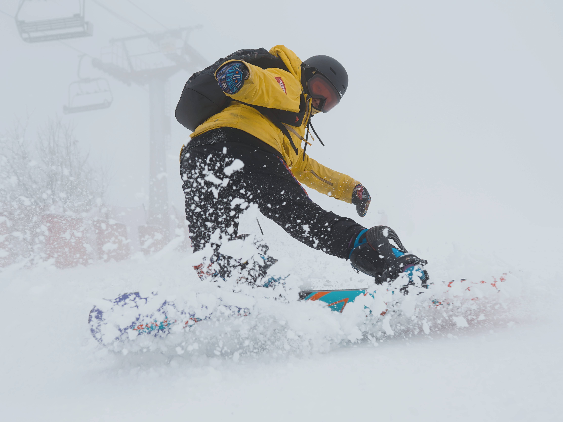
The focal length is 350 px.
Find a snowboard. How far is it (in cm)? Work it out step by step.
Pixel: (175, 319)
Edges: (88, 322), (502, 279)
Size in pixels = √((502 - 88)² + (322 - 279)²) = 416 px
Real size ≈ 151.4 cm
Depth = focal length · real size / size in pixels = 350 · 151.4 / 416 = 127.4 cm
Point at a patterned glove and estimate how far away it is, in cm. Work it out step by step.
Pixel: (232, 76)
Edges: (223, 91), (242, 62)
Size in pixels = √((242 - 223)² + (91 - 62)²) = 35 px
Real size ≈ 11.4 cm
Depth = focal length · real size / size in pixels = 350 · 11.4 / 35 = 114.0 cm
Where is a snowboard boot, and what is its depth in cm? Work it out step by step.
Pixel: (385, 257)
Edges: (354, 241), (428, 279)
Size in pixels = √((428 - 354)² + (279 - 241)²) = 83 px
Real size ≈ 29.8 cm
Depth = focal length · real size / size in pixels = 350 · 29.8 / 83 = 125.7 cm
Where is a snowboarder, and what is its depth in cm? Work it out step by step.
Pixel: (275, 163)
Edges: (213, 67), (376, 281)
Size in pixels = √((376 - 213)² + (281 - 67)²) = 269 px
Real size ≈ 104.6 cm
Depth = focal length · real size / size in pixels = 350 · 104.6 / 269 = 136.1 cm
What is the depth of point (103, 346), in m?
1.223
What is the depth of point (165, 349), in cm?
122.3
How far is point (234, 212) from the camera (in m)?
1.419
